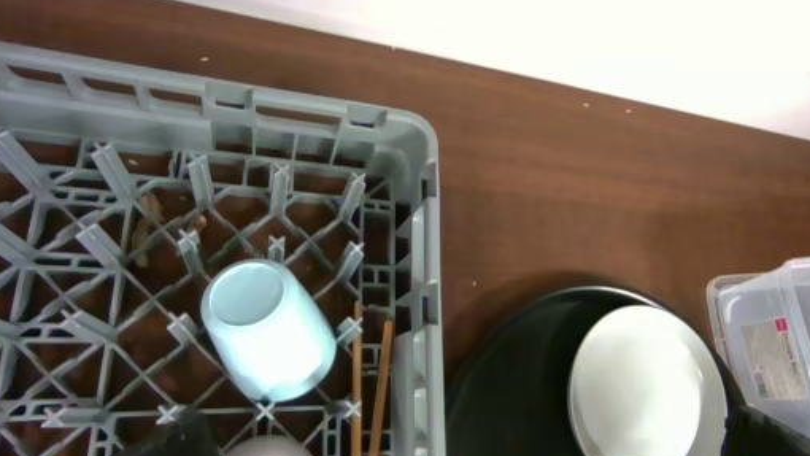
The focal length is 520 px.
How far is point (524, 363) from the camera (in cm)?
48.5
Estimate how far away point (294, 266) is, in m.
0.43
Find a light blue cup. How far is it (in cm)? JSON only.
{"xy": [266, 321], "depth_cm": 30.2}
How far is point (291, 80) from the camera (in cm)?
48.8
